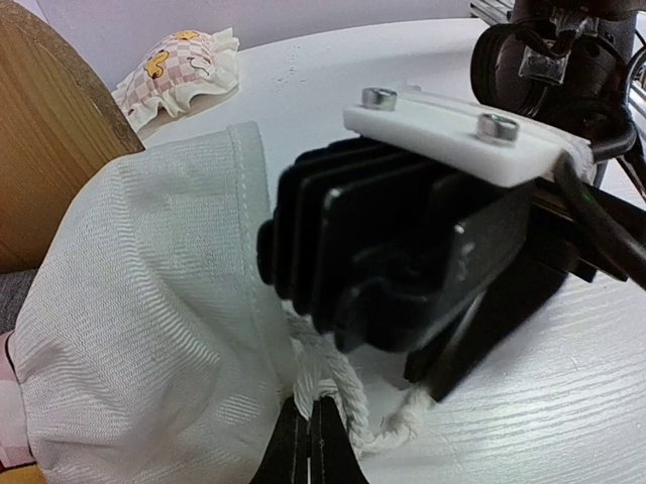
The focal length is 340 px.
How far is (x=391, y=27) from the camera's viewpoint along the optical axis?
0.428 m

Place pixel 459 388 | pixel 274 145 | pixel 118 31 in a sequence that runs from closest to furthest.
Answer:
pixel 459 388
pixel 274 145
pixel 118 31

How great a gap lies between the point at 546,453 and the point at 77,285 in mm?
186

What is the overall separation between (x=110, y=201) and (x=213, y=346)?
0.048 metres

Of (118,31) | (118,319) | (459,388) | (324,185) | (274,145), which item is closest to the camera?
(324,185)

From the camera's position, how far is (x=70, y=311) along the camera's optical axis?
0.065m

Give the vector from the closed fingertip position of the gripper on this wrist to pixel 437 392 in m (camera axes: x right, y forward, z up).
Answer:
(0.052, 0.034, -0.013)

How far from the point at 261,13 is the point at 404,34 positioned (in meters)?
0.233

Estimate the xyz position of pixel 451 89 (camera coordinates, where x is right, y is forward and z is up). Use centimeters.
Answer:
(13.3, 29.2, 14.1)

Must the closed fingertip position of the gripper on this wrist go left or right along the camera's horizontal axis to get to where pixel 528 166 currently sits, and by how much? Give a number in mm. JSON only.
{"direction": "right", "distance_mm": 33}

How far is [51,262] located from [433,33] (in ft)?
1.589

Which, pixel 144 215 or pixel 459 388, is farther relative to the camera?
pixel 459 388

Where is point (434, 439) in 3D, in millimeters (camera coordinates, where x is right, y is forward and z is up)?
(54, 128, -90)

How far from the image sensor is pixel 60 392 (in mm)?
61

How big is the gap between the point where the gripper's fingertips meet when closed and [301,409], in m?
0.011

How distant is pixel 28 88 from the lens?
69mm

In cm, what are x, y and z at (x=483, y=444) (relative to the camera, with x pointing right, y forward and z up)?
(7.6, 12.0, -9.2)

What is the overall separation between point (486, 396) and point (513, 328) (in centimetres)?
6.1

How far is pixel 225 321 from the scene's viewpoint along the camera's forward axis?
0.090 metres

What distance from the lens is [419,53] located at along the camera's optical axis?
353mm

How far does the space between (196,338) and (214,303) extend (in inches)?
0.46

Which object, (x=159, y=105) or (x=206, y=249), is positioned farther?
(x=159, y=105)

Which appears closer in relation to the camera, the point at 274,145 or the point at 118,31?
the point at 274,145

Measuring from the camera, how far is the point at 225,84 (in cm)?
37.5

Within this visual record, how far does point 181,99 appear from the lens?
0.365 m

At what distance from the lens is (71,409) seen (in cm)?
6.2

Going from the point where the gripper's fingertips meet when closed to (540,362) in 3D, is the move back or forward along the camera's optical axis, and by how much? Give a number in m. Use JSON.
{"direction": "forward", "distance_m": 0.042}
